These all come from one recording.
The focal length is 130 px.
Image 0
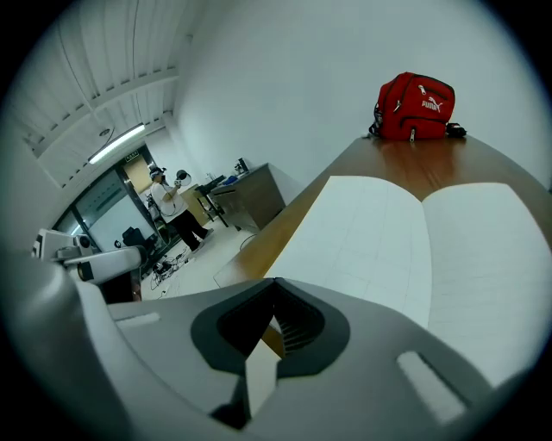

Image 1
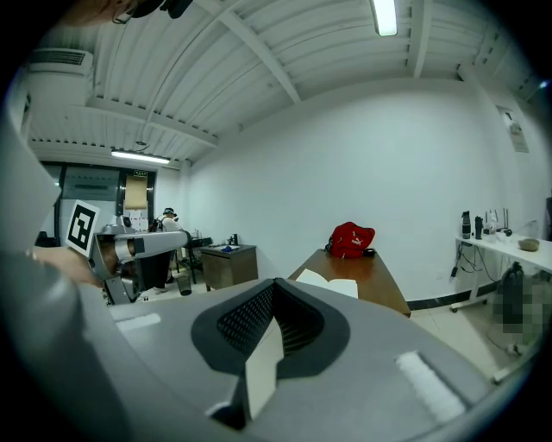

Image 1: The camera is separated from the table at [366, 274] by 64.3 centimetres.
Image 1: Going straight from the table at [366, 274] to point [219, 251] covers 160.2 centimetres.
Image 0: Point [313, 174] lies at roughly 106.8 centimetres from the camera.
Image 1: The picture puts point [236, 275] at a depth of 155.1 centimetres.
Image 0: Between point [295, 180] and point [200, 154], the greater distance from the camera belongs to point [200, 154].
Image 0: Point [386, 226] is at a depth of 14.1 centimetres.
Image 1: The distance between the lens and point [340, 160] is 125.6 centimetres.
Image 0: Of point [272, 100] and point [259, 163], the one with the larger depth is point [259, 163].
